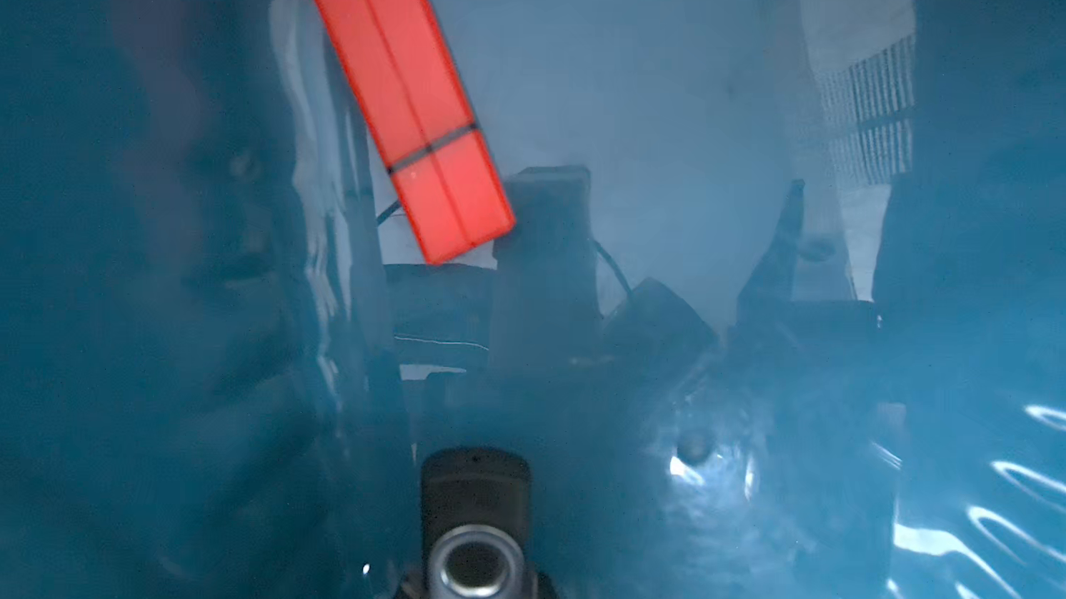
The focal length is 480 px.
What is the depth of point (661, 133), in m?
0.08
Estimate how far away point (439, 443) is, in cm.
9.5
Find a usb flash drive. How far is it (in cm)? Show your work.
Position in the image: (402, 80)
Opposite edges: (355, 96), (451, 58)
Size in the image = √((451 − 355)² + (96 − 58)²) = 103 px
Real size ≈ 1.6 cm
Depth = focal length × real size ÷ size in the image = 480 × 1.6 ÷ 103 = 7.5 cm
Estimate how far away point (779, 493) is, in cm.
8.9
